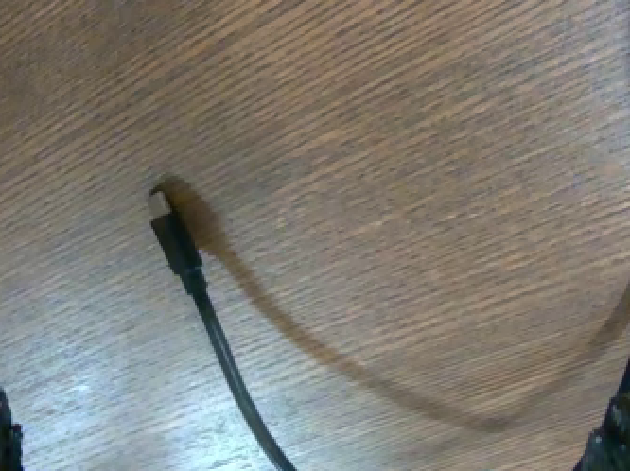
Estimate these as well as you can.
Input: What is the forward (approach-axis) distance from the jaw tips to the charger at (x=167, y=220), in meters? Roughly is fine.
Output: 0.09 meters
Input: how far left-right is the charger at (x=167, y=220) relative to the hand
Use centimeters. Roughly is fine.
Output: 4 centimeters left
